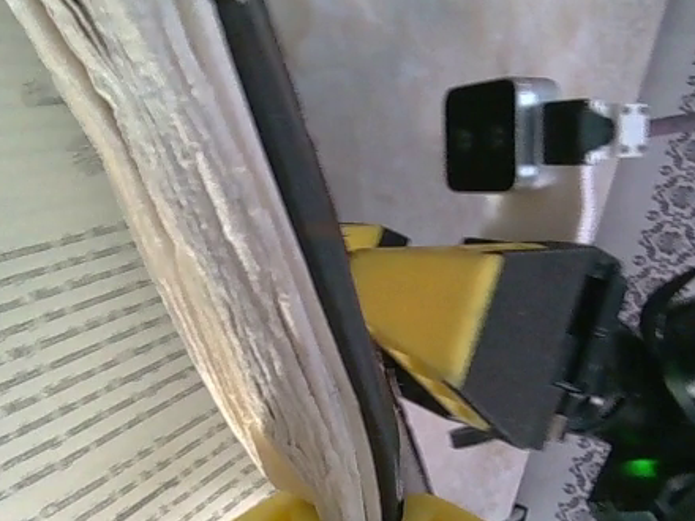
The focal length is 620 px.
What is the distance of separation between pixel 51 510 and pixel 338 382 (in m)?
0.163

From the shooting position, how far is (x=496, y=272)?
0.507 ft

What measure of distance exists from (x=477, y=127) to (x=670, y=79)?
69.3cm

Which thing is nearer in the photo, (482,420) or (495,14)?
(482,420)

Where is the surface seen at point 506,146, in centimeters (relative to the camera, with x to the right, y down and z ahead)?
(5.9, -4.2, 23.2)

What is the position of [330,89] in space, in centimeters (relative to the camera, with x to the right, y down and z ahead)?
(-0.7, -7.1, 26.6)

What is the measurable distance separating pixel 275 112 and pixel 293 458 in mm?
45

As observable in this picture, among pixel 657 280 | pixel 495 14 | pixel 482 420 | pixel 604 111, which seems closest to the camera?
pixel 482 420

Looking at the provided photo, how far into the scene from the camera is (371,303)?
16.1 cm

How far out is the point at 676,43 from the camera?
80.7 cm

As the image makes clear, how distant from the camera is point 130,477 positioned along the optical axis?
0.218 m

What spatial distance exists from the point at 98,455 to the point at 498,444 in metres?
0.461

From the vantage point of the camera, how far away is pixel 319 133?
0.872ft

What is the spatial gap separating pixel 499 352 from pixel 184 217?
103mm

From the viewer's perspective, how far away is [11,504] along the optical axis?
0.182 metres

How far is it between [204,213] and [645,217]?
31.66 inches

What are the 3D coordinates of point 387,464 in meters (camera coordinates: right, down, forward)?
(0.005, 0.026, 0.079)

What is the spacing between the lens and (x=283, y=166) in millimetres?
76

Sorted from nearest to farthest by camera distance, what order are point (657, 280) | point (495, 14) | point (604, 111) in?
point (604, 111), point (495, 14), point (657, 280)

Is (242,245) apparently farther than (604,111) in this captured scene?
No

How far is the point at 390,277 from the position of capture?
0.161 meters

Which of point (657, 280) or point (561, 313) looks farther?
point (657, 280)

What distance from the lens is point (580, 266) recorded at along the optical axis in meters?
0.171
